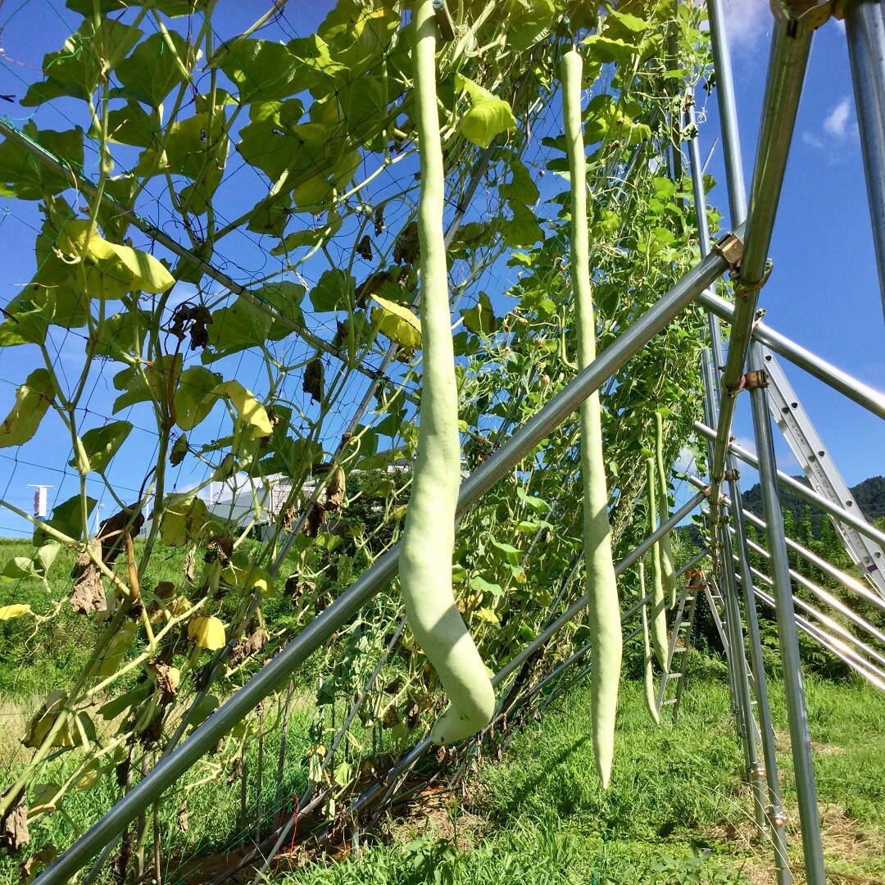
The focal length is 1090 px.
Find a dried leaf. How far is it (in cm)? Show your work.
Position in the image: (88, 583)
Endpoints: (87, 613), (93, 541)
Size in pixels = √((93 − 87)² + (613 − 541)²) = 72 px
True size ≈ 12.8 cm
Depth = focal length × true size / size in pixels = 1090 × 12.8 / 72 = 193.8 cm
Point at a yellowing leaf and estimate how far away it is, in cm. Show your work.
Position in the image: (113, 264)
Endpoints: (61, 236), (165, 290)
Size in pixels = √((165 − 61)² + (290 − 236)²) = 117 px
True size ≈ 19.3 cm
Depth = focal length × true size / size in pixels = 1090 × 19.3 / 117 = 179.8 cm
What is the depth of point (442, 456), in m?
1.110
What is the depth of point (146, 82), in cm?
189.7
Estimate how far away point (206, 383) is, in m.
2.073
